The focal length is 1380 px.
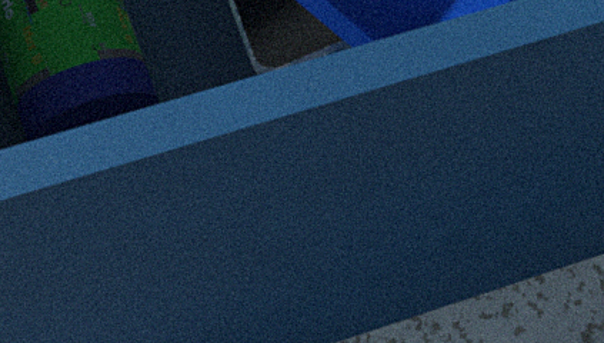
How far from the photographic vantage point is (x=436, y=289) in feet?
1.731

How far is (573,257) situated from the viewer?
559 millimetres

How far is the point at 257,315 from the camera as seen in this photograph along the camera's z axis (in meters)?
0.475

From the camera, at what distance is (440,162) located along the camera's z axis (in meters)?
0.406

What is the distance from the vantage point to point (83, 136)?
33.0cm

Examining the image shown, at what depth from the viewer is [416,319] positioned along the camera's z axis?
552mm

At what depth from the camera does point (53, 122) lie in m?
0.525

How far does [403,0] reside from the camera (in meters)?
0.502
